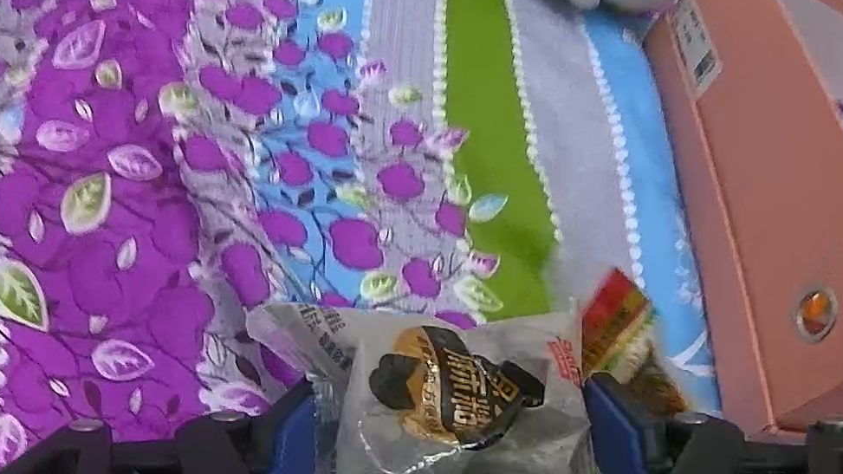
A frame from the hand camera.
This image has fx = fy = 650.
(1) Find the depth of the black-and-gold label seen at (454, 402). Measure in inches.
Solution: 5 in.
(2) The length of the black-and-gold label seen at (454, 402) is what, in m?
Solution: Around 0.03 m, longest side.
